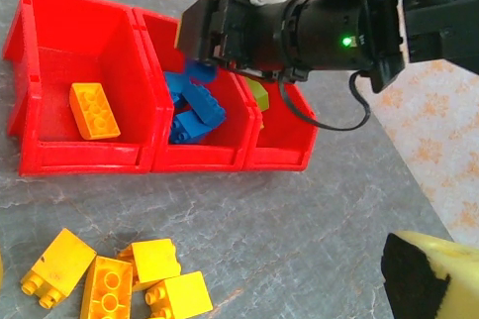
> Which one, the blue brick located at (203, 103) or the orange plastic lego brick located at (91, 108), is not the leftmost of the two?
the blue brick
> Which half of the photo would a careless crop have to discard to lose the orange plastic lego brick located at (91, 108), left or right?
left
